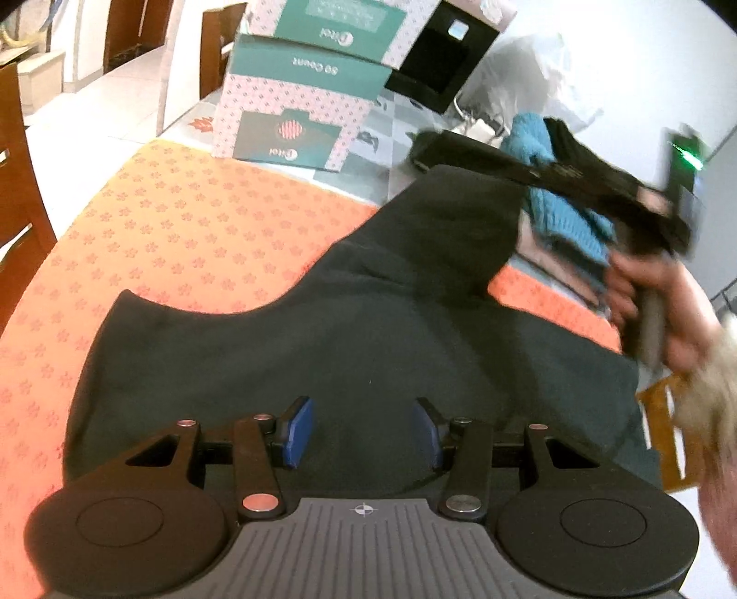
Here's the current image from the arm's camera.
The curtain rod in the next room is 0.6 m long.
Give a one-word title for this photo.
Laundry
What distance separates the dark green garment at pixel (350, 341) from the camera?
The dark green garment at pixel (350, 341) has a depth from the camera of 27.2 centimeters.
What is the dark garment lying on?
The dark garment is lying on an orange flowered tablecloth.
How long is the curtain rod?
0.6 m
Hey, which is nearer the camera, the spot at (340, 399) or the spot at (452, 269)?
Between the spot at (340, 399) and the spot at (452, 269), the lens is nearest to the spot at (340, 399).
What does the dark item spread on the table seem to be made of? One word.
Fabric
